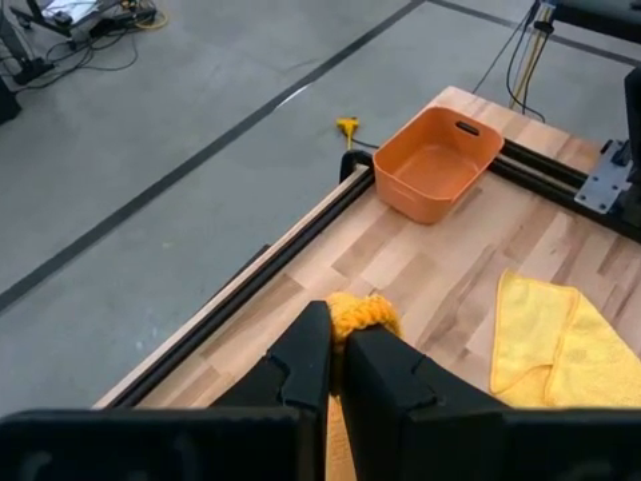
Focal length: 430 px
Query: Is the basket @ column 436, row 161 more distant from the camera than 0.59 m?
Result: yes
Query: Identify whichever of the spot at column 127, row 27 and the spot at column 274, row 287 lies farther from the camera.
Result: the spot at column 127, row 27
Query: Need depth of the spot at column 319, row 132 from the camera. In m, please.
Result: 2.13 m
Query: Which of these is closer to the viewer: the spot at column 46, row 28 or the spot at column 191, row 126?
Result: the spot at column 191, row 126
